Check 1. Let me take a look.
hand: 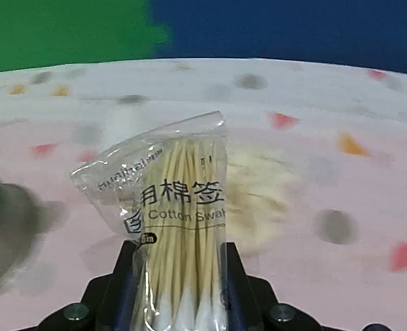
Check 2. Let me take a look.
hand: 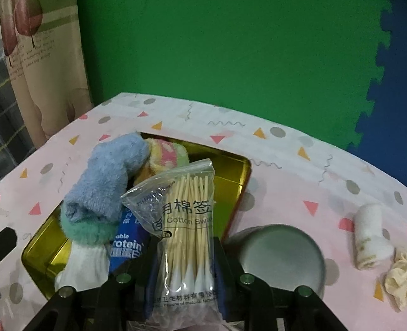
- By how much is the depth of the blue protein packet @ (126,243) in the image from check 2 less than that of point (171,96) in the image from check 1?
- 23 centimetres
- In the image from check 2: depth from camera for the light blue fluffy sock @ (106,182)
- 15 centimetres
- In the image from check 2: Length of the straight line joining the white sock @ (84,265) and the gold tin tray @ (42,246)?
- 10 centimetres
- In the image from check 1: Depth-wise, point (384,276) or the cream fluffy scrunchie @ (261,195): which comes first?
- point (384,276)
